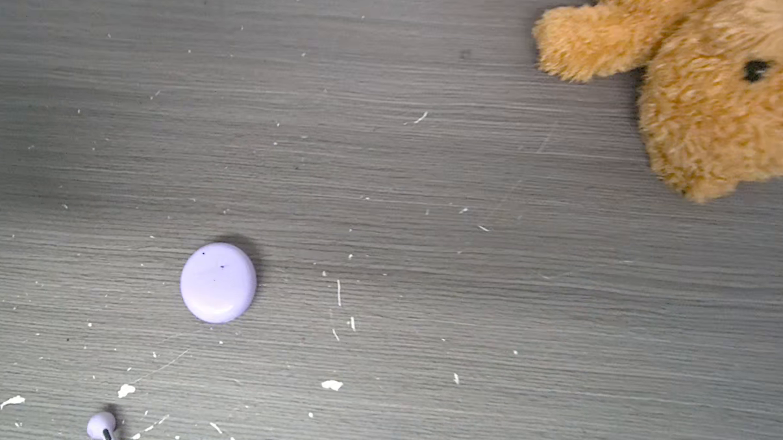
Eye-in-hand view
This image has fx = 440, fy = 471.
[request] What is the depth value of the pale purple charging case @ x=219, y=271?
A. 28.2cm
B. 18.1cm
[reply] A.
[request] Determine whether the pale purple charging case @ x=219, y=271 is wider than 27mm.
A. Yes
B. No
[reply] A.
